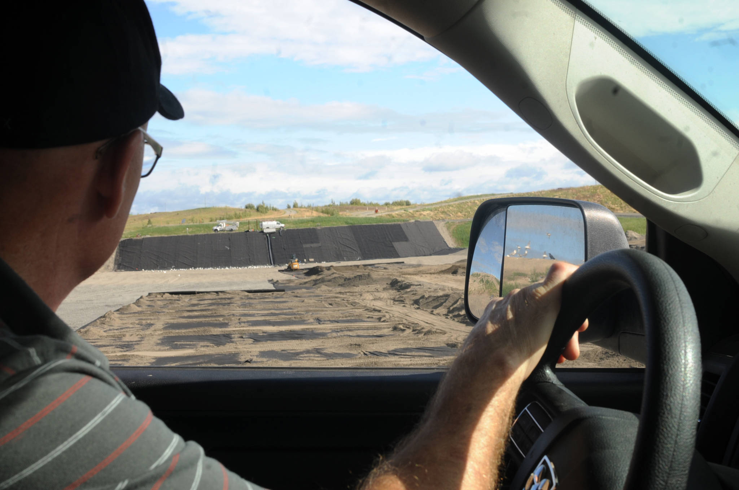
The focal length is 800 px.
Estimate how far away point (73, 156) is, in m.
0.921
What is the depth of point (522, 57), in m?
1.074
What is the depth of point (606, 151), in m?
1.092
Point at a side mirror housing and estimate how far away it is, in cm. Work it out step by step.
Pixel: (531, 243)
Opposite edges: (468, 268), (611, 212)
Size in pixels = sqrt((611 - 468)^2 + (268 - 212)^2) = 154 px
True size: about 24.0 cm
Distance from the camera = focal length * true size / size in pixels = 800 * 24.0 / 154 = 124.7 cm
